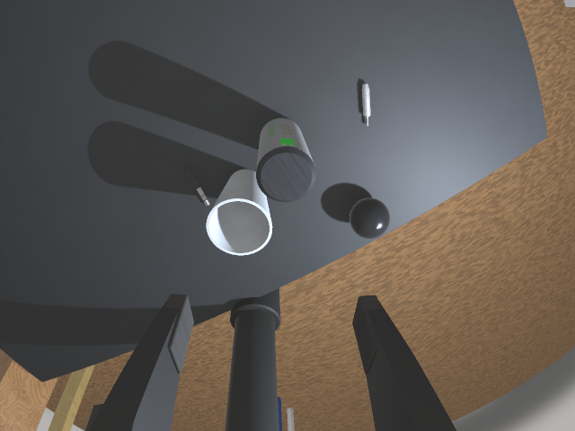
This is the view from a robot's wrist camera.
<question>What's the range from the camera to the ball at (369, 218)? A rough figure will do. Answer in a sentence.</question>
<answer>The distance from the camera to the ball at (369, 218) is 15 in.</answer>
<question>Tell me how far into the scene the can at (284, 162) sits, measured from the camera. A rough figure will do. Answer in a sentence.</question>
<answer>The camera sees the can at (284, 162) at a depth of 10 in.</answer>
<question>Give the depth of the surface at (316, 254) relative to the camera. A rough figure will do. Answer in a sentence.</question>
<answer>In camera coordinates, the surface at (316, 254) has a depth of 19 in.</answer>
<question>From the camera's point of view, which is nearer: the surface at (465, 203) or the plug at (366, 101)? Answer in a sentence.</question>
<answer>Depth-wise, of the surface at (465, 203) and the plug at (366, 101), the nearer is the plug at (366, 101).</answer>
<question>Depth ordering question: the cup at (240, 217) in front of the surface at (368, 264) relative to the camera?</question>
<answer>Yes.</answer>
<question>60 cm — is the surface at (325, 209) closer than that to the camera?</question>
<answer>Yes.</answer>
